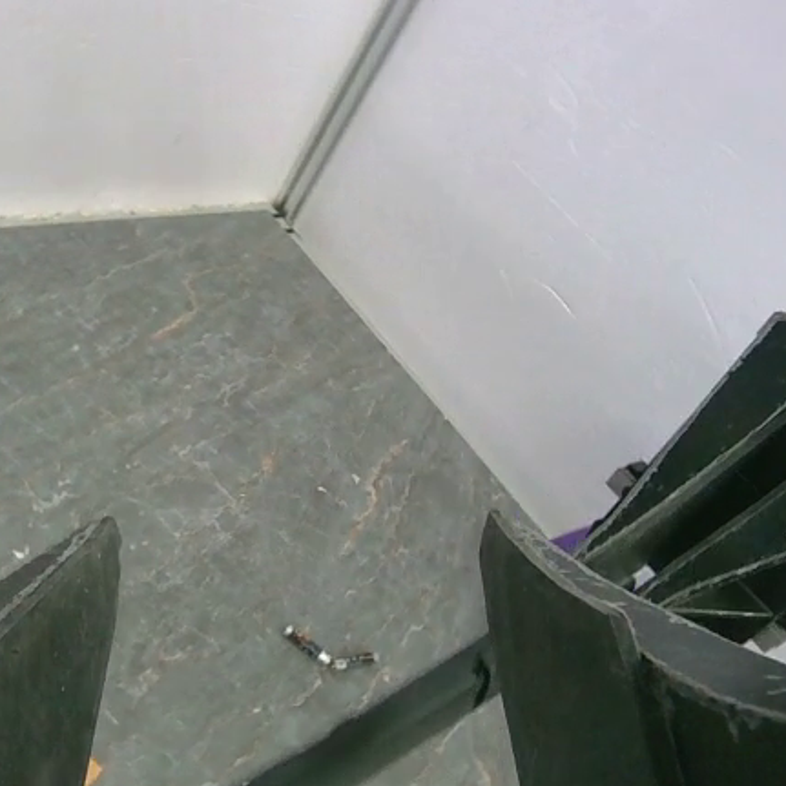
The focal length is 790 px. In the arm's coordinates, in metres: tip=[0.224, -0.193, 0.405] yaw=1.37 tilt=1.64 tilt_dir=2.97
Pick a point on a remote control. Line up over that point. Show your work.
Remote control: at (330, 766)
Going straight down, the gripper lands: below the image
Error right in the image: about 0.040 m
Error up in the image: about -0.013 m (measured in the arm's xy plane; from this camera angle, the point appears above the landing spot)
Image right, in the arm's axes = (cos(yaw), sin(yaw)) = (cos(1.37), sin(1.37)) = (0.199, 0.980)
Image up, in the arm's axes = (-sin(yaw), cos(yaw)) = (-0.980, 0.199)
Move = error right * image right + error up * image up = 0.040 * (0.199, 0.980) + (-0.013) * (-0.980, 0.199) = (0.021, 0.037) m
Target = tip + move = (0.224, -0.193) + (0.021, 0.037) = (0.245, -0.156) m
Distance to move = sqrt(0.021^2 + 0.037^2) = 0.043 m
Lined up to begin with (within 0.02 m)? 0.043 >= 0.02, so no
